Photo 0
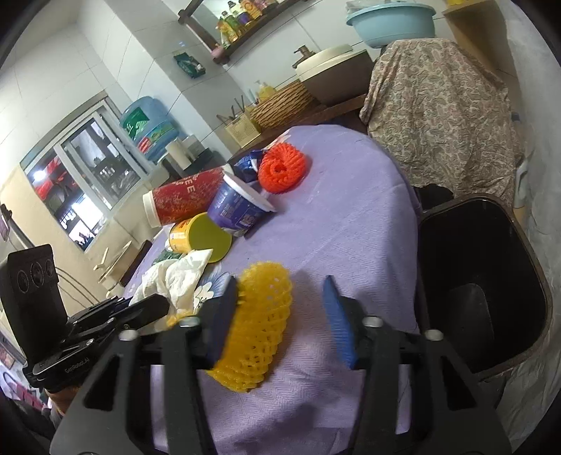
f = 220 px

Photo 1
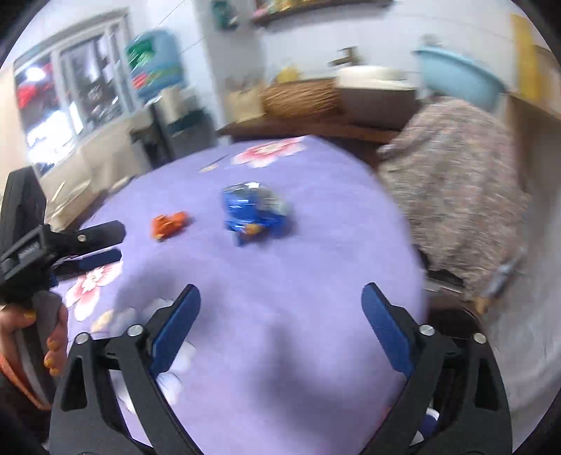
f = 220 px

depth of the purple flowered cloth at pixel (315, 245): 233 mm
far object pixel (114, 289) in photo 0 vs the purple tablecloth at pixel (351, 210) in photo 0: pixel (114, 289) in photo 0
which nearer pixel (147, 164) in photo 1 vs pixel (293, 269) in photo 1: pixel (293, 269) in photo 1
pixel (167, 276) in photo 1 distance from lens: 250 mm
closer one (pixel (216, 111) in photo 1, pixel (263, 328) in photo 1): pixel (263, 328) in photo 1
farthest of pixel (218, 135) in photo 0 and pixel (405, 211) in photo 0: pixel (218, 135) in photo 0
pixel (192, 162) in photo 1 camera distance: 516 mm
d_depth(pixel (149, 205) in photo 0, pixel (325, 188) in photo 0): 40 mm
